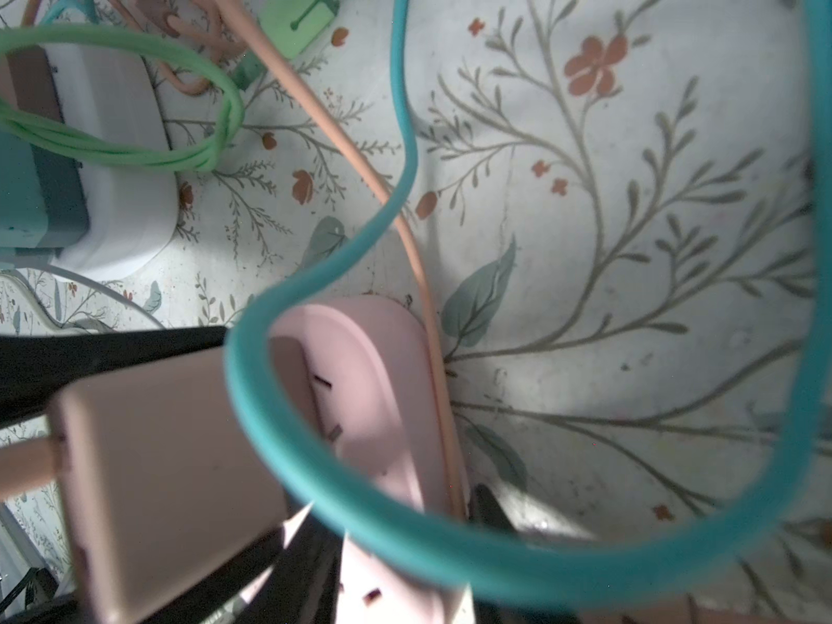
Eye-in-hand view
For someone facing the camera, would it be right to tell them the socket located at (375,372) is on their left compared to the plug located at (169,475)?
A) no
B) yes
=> B)
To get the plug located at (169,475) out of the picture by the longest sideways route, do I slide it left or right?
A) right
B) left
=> A)
